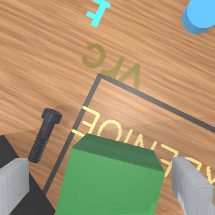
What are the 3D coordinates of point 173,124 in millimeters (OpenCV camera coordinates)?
(44, 11, 152)

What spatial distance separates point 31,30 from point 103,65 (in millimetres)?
53

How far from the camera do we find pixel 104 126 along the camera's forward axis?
0.15m

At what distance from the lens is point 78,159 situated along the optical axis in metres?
0.11

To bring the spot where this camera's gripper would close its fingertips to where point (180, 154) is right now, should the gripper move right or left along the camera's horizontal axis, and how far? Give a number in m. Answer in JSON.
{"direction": "right", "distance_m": 0.053}

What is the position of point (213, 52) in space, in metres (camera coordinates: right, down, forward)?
(0.069, -0.036, 0.148)

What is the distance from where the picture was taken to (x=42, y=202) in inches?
6.01

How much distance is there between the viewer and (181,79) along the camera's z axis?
0.15m

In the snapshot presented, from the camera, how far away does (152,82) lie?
0.498 feet

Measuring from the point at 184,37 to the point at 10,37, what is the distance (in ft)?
0.38

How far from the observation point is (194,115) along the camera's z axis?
0.494 ft

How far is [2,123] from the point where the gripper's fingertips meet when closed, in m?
0.08

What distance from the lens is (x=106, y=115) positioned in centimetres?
15.5

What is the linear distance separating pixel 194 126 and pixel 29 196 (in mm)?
114

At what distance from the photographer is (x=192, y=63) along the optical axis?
0.15 meters

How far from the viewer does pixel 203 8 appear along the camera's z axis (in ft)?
0.44

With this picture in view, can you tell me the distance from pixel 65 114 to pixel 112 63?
46mm

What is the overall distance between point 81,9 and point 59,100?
62mm

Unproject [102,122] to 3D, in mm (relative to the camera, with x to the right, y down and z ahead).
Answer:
(-3, 10, 155)

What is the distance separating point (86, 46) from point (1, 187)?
96 millimetres
